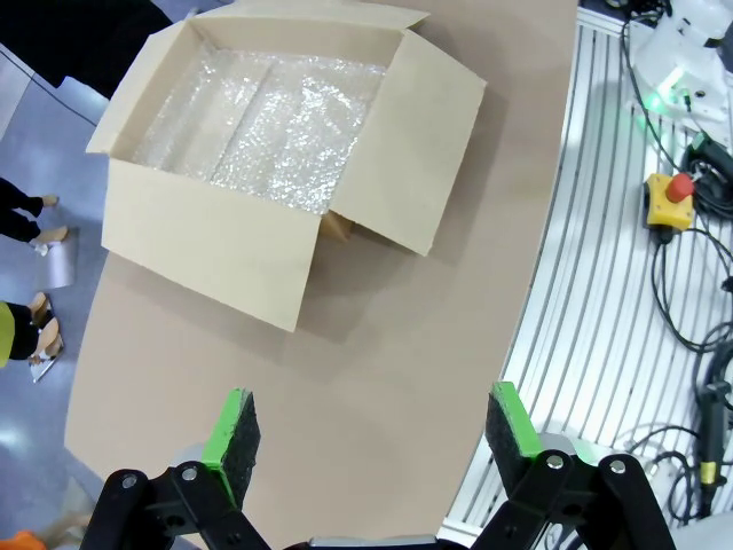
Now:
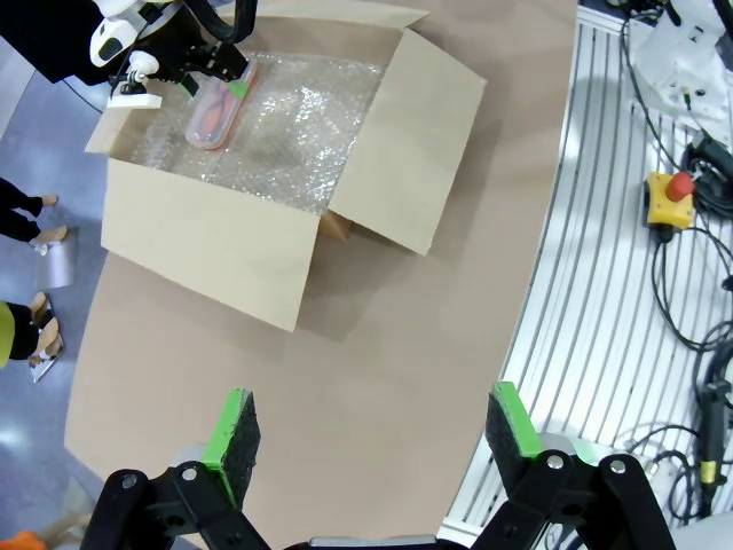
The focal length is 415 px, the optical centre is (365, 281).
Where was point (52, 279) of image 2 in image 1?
[52, 279]
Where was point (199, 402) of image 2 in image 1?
[200, 402]
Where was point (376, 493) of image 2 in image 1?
[376, 493]
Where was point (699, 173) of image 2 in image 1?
[699, 174]
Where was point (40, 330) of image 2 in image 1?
[40, 330]
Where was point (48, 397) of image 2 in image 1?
[48, 397]
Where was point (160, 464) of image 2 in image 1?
[160, 464]
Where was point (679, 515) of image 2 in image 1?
[679, 515]
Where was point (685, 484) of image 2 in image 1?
[685, 484]
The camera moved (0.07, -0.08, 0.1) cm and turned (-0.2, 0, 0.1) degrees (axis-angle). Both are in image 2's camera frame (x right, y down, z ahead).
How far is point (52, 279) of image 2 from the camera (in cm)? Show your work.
In image 1: (52, 279)
Lens distortion: too large to triangulate
Depth ~ 169.0 cm
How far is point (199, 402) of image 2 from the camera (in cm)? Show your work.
In image 1: (200, 402)
Lens distortion: too large to triangulate
Depth ~ 50.5 cm
